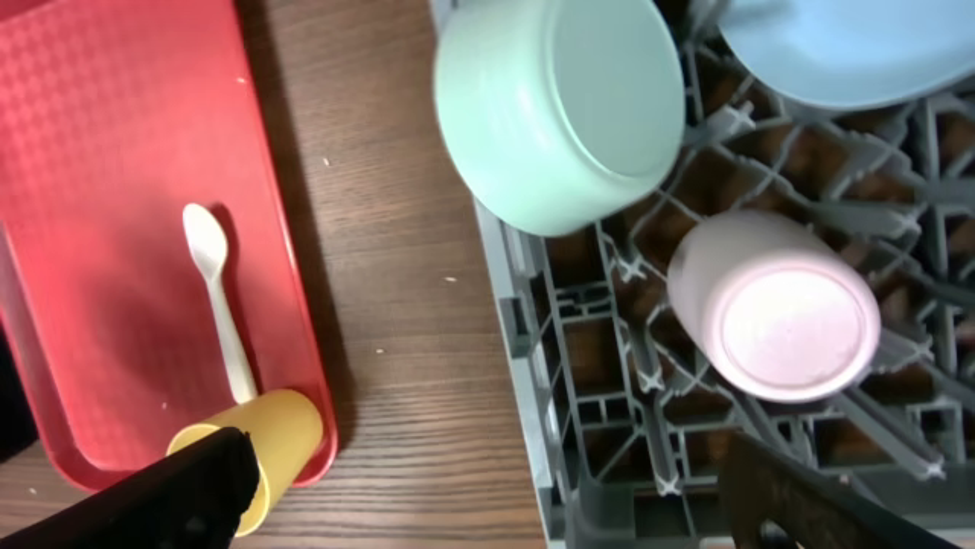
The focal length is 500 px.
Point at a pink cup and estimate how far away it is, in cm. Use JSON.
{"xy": [773, 304], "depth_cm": 17.4}
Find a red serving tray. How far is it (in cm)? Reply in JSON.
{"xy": [133, 131], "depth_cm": 37.3}
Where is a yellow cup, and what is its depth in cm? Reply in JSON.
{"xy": [279, 418], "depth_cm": 33.9}
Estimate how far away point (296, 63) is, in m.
0.334
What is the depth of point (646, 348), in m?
0.291
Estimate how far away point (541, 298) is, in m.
0.285
